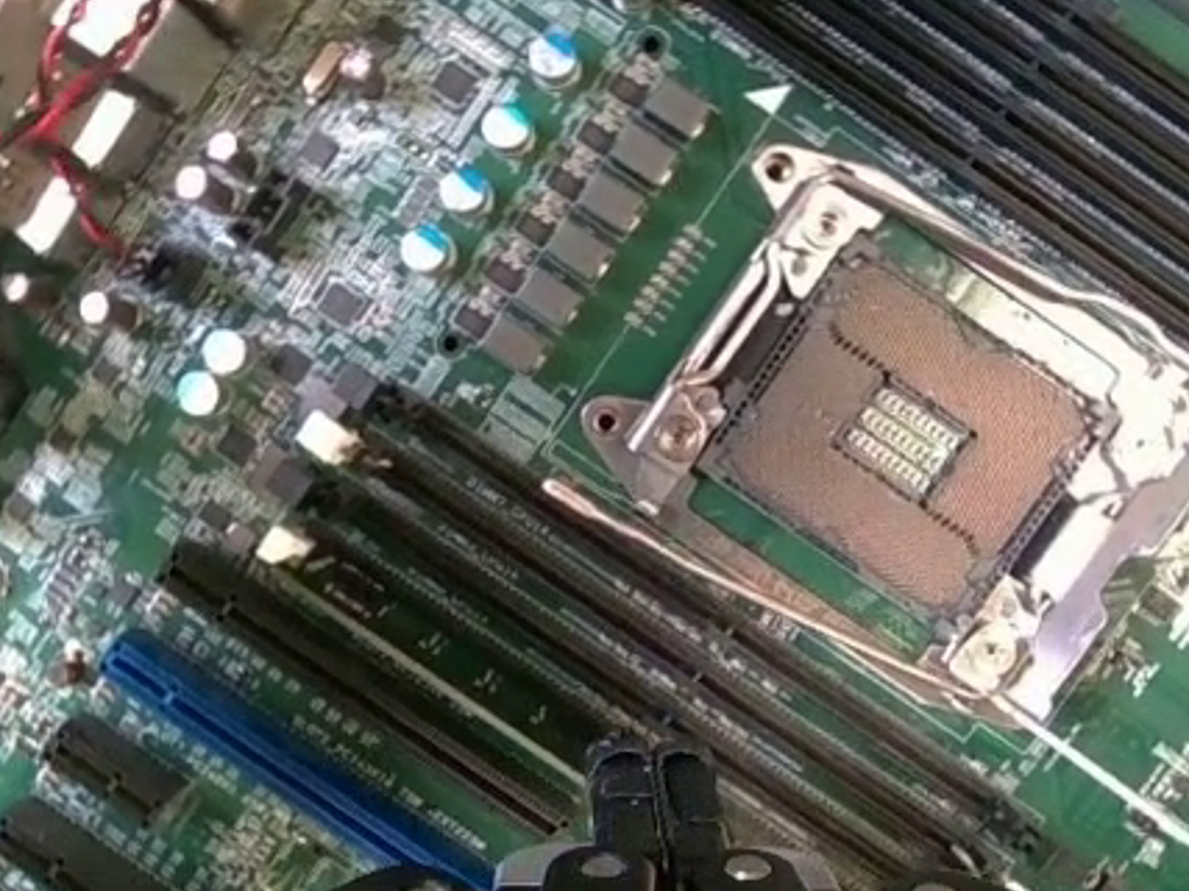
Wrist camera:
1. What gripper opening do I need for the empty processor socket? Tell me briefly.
About 5.8 cm across.
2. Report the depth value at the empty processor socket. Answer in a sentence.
The camera is 20.2 cm from the empty processor socket.
